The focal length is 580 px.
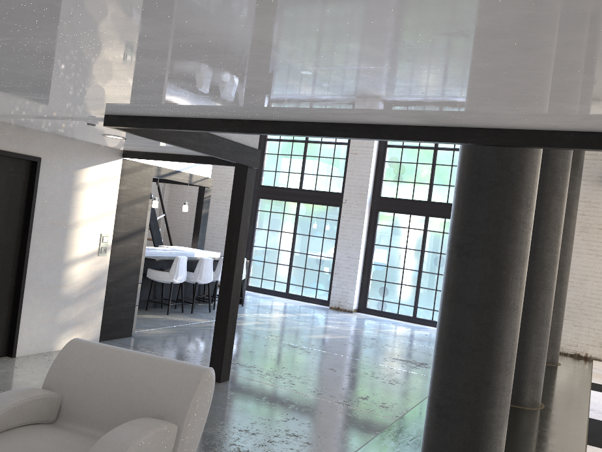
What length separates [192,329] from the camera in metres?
8.30

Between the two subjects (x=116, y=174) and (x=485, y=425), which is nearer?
(x=485, y=425)

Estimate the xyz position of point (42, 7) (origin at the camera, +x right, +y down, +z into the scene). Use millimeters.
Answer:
(-867, -733, 1952)

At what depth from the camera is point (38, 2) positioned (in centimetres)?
191

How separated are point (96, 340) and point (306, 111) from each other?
478 centimetres

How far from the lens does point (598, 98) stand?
215cm

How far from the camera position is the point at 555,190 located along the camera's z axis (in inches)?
249

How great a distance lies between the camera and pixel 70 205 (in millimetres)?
6223

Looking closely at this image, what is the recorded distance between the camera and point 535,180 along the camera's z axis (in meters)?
3.68

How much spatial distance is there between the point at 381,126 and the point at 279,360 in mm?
4549

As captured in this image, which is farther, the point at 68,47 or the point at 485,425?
the point at 485,425

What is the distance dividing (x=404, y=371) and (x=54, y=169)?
4.76 meters

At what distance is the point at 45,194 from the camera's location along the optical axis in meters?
5.95

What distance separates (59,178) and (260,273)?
310 inches

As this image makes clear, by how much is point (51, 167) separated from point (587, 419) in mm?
6249

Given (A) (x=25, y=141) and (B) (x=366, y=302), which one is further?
(B) (x=366, y=302)

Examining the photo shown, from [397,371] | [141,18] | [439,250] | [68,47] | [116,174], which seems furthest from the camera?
[439,250]

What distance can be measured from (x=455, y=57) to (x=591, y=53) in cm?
41

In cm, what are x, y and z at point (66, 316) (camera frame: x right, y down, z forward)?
(-256, 98, 635)

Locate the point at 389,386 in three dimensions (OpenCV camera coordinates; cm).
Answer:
(101, 181, 652)

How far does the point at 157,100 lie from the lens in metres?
3.35

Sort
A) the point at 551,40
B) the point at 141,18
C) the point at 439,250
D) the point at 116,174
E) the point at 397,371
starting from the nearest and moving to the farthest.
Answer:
the point at 551,40 < the point at 141,18 < the point at 116,174 < the point at 397,371 < the point at 439,250

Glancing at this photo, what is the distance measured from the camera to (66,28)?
7.08 ft
